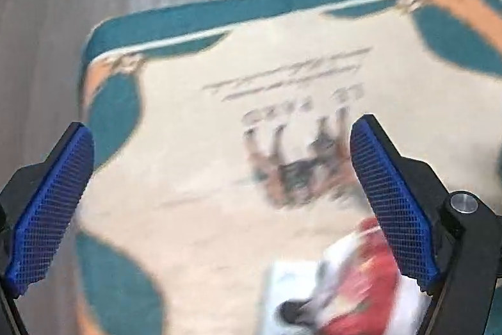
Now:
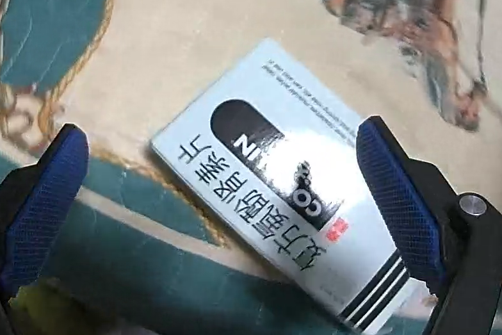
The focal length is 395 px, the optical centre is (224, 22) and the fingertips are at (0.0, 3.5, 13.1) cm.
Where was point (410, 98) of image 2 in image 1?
[356, 220]
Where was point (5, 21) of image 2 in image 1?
[104, 326]
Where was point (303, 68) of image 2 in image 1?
[287, 250]
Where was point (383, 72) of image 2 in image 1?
[330, 217]
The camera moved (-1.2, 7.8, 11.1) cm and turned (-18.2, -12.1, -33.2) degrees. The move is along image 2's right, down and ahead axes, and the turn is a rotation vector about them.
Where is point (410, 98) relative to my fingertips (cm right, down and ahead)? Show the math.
In image 1: (356, 220)
Lens distortion: too large to triangulate
Estimated depth: about 18.3 cm
Right of the camera: about 9.5 cm
Down from the camera: about 3.9 cm
From the fingertips = (right, down, depth) - fingertips = (9.5, 3.9, 18.3) - (0.0, 3.5, 13.1) = (9.5, 0.4, 5.2) cm
Would closing now pinch that exact spot? no
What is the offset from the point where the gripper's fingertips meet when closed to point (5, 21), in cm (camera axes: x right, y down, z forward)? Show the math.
In image 1: (104, 326)
Lens distortion: too large to triangulate
Estimated depth: about 18.4 cm
Right of the camera: about -11.5 cm
Down from the camera: about -0.1 cm
From the fingertips = (right, down, depth) - fingertips = (-11.5, -0.1, 18.4) - (0.0, 3.5, 13.1) = (-11.5, -3.6, 5.3) cm
Would closing now pinch that exact spot? no
